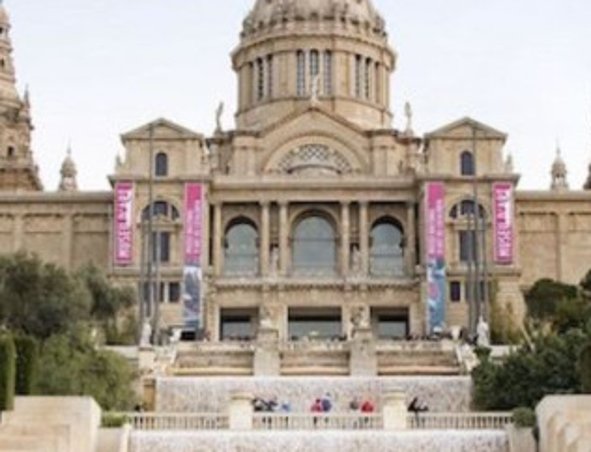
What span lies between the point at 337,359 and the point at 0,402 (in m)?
25.6

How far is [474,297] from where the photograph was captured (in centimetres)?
7602

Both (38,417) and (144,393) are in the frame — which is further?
(144,393)

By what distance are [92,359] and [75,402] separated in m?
11.7

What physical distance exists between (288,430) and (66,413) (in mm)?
5334

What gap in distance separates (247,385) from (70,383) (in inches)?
238

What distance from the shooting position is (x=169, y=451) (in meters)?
35.8

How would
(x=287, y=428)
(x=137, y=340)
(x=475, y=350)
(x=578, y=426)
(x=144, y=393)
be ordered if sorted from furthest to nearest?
(x=137, y=340)
(x=475, y=350)
(x=144, y=393)
(x=287, y=428)
(x=578, y=426)

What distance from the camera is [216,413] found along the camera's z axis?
143ft

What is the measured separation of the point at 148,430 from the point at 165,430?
526 millimetres

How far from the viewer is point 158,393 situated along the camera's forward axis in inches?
1939

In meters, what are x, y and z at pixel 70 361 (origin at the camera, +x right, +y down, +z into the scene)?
(-6.02, 3.62, 46.60)

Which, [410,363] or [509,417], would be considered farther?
[410,363]

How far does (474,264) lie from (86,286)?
20466 mm

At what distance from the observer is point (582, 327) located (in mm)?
53460

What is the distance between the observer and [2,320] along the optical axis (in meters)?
61.5

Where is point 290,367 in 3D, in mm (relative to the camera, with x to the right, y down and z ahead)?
(-159, 4797, 59173)

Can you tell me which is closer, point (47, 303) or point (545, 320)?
point (47, 303)

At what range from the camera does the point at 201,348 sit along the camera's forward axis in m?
62.7

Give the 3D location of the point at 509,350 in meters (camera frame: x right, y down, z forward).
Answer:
(7.04, 4.09, 57.15)

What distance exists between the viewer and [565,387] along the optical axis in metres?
44.0

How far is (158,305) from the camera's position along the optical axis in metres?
79.7

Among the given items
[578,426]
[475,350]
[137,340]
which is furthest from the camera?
[137,340]
